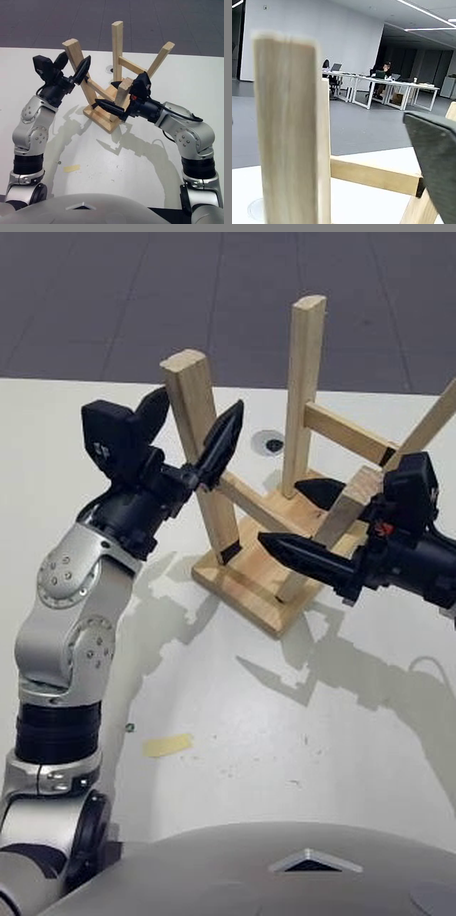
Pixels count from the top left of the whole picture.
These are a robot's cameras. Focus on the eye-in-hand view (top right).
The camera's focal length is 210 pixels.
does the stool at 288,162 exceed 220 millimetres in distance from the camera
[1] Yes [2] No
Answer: 2
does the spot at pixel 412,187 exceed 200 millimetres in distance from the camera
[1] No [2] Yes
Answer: 2
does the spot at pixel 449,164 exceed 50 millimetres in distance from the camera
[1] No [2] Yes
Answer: 2
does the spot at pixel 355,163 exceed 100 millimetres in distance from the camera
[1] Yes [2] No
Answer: 1
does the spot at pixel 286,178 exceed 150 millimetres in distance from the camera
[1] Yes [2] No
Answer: 2
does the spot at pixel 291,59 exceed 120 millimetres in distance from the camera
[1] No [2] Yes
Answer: 1
